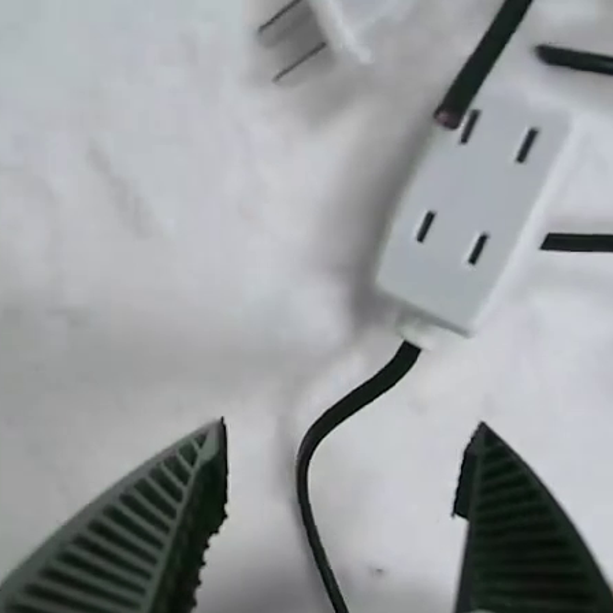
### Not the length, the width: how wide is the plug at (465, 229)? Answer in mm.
30 mm

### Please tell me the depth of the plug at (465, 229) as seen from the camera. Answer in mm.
133 mm

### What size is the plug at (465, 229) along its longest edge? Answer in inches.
2.0 in

